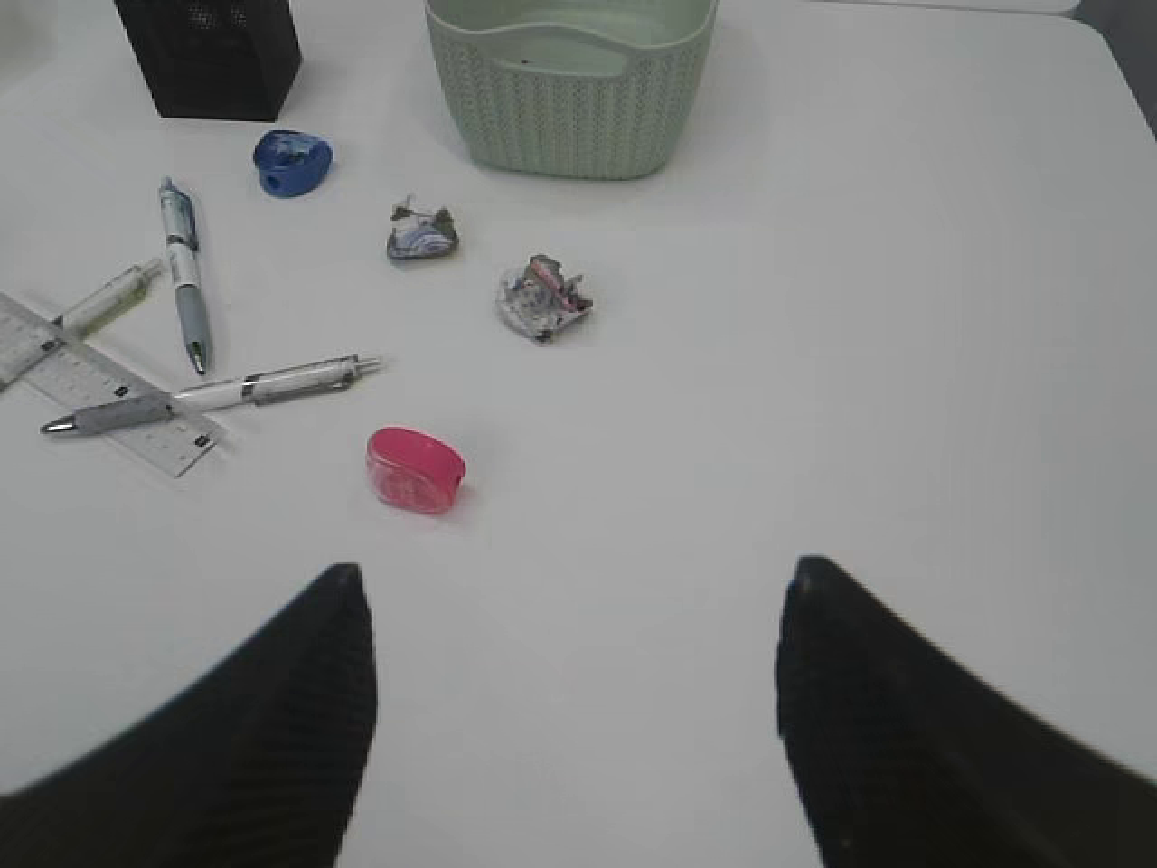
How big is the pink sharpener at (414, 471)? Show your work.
Actual size ≈ 4.0 cm
Opposite edges: (365, 455), (459, 486)
Size in pixels = sqrt((459 - 365)^2 + (486 - 455)^2) = 99 px
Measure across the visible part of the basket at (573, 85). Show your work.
Actual size ≈ 14.0 cm
Opposite edges: (443, 90), (696, 90)
Size in pixels = 696 - 443 = 253 px
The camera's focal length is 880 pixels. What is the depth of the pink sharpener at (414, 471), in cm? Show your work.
Distance from the camera = focal length * actual size / size in pixels = 880 * 4.0 / 99 = 35.6 cm
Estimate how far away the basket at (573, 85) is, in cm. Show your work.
Distance from the camera = focal length * actual size / size in pixels = 880 * 14.0 / 253 = 48.7 cm
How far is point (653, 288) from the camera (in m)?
0.46
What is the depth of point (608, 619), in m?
0.35
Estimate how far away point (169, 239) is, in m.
0.47
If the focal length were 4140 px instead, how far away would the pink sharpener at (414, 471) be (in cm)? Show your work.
Distance from the camera = focal length * actual size / size in pixels = 4140 * 4.0 / 99 = 167.3 cm
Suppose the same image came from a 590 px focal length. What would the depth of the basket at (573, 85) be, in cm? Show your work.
Distance from the camera = focal length * actual size / size in pixels = 590 * 14.0 / 253 = 32.6 cm
